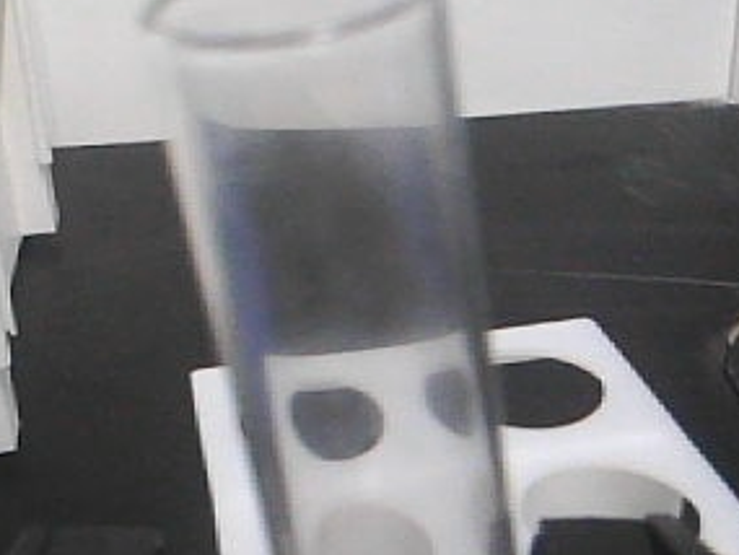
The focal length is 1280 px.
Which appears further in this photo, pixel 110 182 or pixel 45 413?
pixel 110 182

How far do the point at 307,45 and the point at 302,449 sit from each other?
2.9 cm

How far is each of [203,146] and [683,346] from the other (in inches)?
12.75

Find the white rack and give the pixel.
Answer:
(735, 532)

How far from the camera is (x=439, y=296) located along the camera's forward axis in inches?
3.68

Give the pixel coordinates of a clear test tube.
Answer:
[343,418]

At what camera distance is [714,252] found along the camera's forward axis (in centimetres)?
44.7

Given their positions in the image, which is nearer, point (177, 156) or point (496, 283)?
point (496, 283)

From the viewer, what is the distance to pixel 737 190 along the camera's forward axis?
0.492 m

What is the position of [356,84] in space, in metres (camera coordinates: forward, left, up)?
(0.088, 0.001, 0.013)

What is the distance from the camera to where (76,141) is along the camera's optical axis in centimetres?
55.4

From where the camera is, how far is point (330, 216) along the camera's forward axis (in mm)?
87

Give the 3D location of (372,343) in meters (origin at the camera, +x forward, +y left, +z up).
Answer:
(0.092, 0.000, -0.005)

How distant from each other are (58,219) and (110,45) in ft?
0.305

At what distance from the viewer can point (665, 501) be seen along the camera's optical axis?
21.6 centimetres

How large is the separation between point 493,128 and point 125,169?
158 millimetres

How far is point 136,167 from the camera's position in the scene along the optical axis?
53.1 centimetres

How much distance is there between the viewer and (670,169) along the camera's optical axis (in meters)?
0.511

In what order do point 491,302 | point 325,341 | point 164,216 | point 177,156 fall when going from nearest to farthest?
point 325,341
point 491,302
point 164,216
point 177,156
